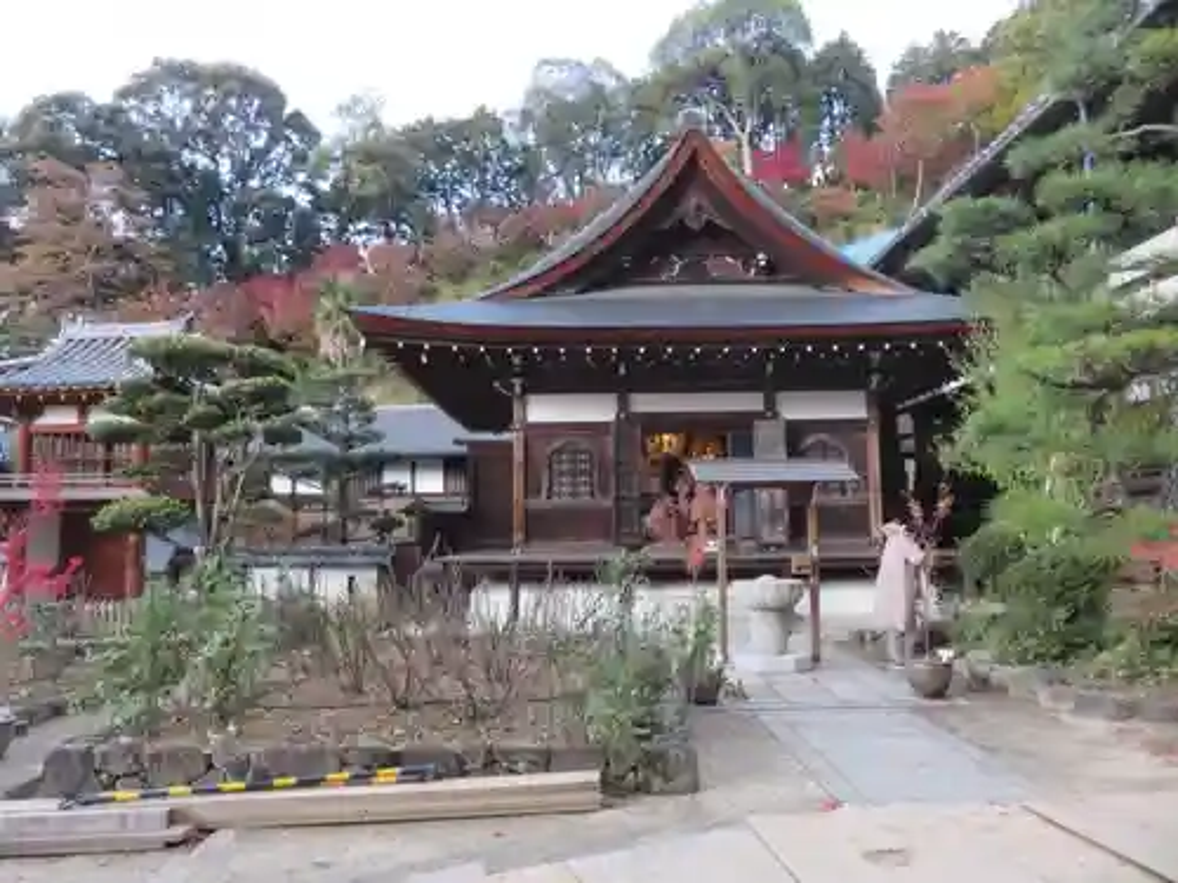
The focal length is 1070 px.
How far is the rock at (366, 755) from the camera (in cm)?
635.9
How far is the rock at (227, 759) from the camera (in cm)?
630.5
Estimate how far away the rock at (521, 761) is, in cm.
643.4
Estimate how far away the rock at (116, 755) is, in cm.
637.9
